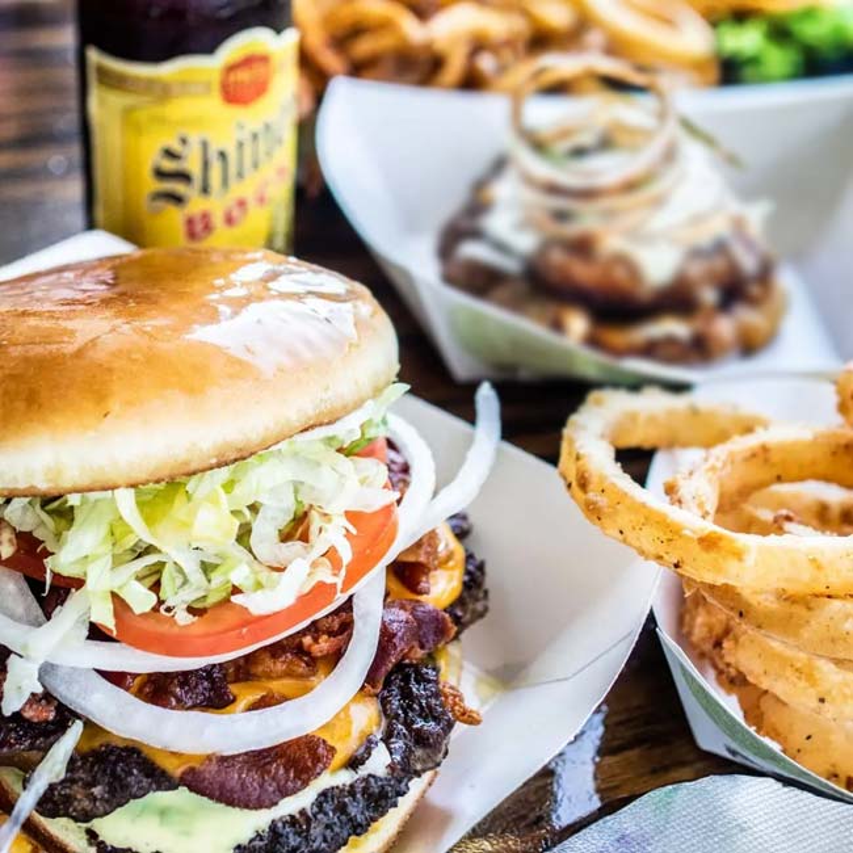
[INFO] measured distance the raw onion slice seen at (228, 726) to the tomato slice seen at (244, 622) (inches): 0.9
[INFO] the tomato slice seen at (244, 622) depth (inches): 16.2
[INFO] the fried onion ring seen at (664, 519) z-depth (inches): 17.7
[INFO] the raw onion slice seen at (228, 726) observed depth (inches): 16.1
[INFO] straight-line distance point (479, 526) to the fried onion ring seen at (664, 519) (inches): 3.7
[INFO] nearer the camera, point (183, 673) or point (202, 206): point (183, 673)
